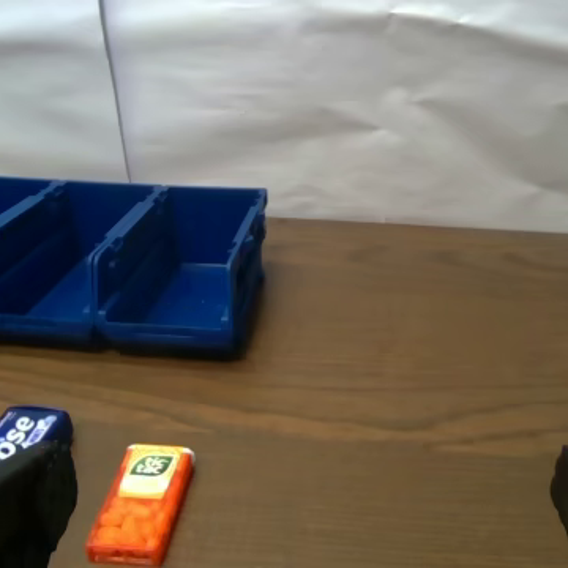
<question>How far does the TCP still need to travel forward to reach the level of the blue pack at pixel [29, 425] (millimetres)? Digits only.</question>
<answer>148</answer>
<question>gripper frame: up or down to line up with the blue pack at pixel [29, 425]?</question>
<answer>down</answer>
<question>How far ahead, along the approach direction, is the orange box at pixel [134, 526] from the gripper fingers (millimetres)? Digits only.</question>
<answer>93</answer>
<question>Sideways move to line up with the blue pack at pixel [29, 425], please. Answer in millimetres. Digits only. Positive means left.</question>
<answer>171</answer>
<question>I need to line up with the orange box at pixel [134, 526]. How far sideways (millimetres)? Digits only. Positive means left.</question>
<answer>93</answer>
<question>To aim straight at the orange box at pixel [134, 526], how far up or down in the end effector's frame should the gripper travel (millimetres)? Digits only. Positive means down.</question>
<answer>150</answer>
